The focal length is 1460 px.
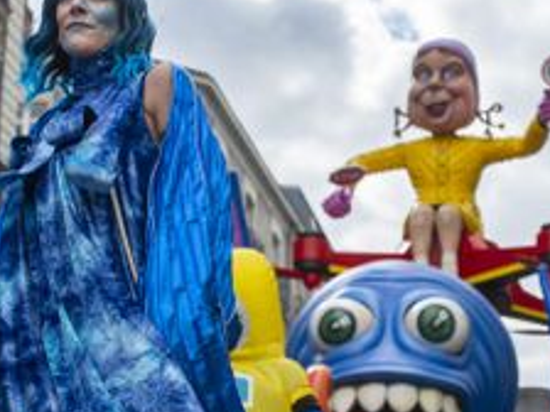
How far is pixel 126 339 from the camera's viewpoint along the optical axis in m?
2.90

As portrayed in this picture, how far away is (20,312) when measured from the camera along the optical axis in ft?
9.68

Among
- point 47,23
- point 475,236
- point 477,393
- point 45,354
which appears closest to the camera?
point 45,354

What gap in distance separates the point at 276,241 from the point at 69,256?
43.5 m

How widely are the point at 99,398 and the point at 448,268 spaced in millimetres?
7331

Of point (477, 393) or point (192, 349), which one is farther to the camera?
point (477, 393)

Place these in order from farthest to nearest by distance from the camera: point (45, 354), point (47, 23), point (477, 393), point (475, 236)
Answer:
1. point (475, 236)
2. point (477, 393)
3. point (47, 23)
4. point (45, 354)

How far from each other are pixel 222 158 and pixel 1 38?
63.8ft

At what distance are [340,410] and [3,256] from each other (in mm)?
5667

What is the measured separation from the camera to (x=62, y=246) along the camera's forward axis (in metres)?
3.01

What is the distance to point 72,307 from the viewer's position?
2.94 metres

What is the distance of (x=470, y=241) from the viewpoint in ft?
33.2

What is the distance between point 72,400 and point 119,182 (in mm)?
556

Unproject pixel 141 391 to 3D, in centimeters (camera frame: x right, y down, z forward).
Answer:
(-26, 36, 281)

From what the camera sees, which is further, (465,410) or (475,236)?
(475,236)

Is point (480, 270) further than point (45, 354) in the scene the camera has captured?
Yes

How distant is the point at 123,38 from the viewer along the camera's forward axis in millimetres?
3357

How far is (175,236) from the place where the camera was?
3.11 m

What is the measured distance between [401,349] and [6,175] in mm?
5618

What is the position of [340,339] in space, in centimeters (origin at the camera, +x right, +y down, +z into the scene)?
(39, 79, 864)

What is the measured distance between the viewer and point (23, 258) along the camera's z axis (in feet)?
9.96

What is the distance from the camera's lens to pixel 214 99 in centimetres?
4047

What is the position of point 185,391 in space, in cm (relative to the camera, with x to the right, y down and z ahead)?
(-17, 36, 284)
